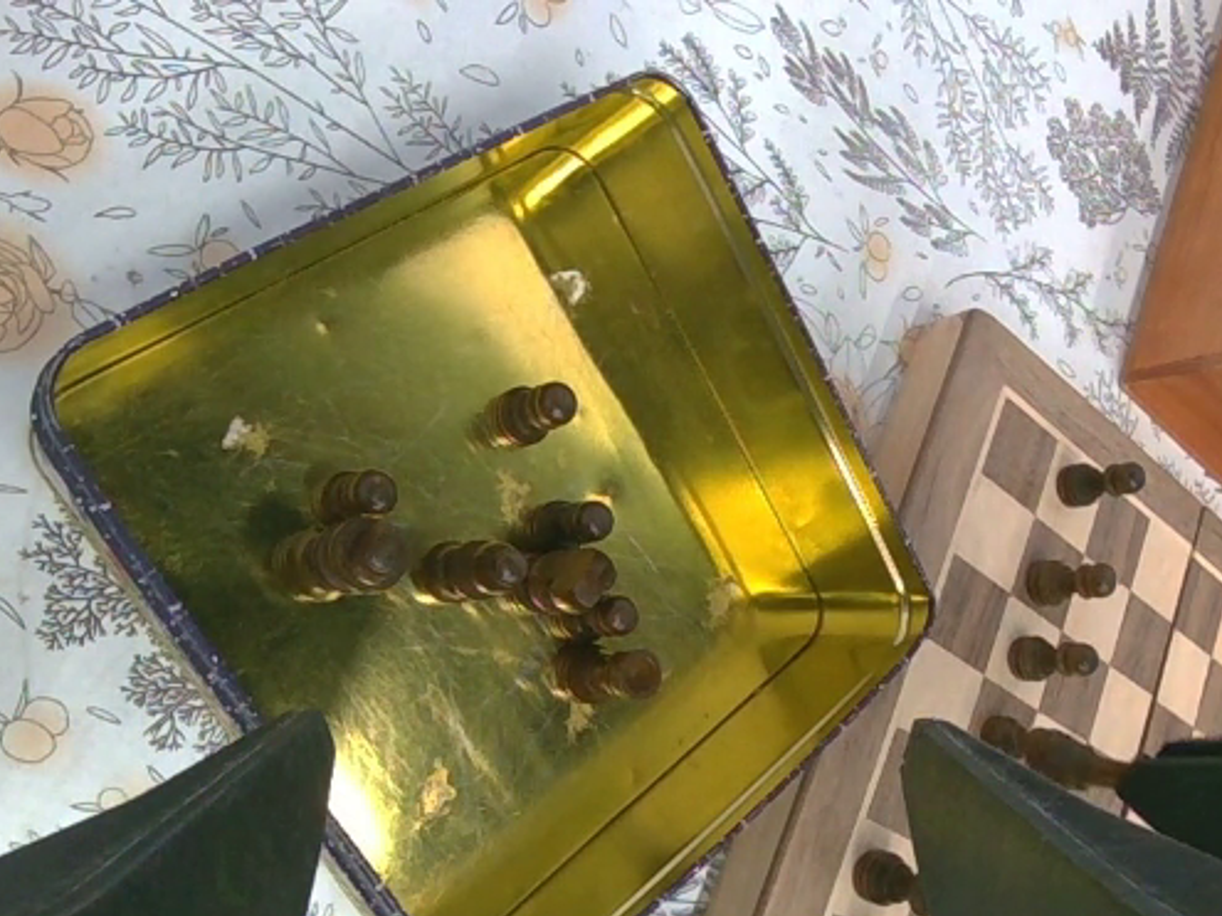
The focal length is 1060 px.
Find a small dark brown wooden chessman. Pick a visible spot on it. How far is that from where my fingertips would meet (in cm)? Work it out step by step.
Where the fingertips would meet: pixel (621, 738), depth ≈ 14.9 cm
Small dark brown wooden chessman: pixel (1087, 482), depth ≈ 36.9 cm
Forward = object depth - fingertip depth = 36.9 - 14.9 = 22.0 cm
Right of the fingertips ≈ 15.9 cm
Down from the fingertips ≈ -6.1 cm
Total distance = sqrt(forward^2 + right^2 + down^2) = sqrt(22.0^2 + 15.9^2 + (-6.1)^2) = 27.8 cm
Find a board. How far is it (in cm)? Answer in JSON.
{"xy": [991, 420], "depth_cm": 35.9}
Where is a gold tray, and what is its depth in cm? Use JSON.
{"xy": [534, 808], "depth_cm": 29.0}
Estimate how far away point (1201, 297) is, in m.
0.423
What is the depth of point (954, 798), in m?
0.127
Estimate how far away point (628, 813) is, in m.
0.298
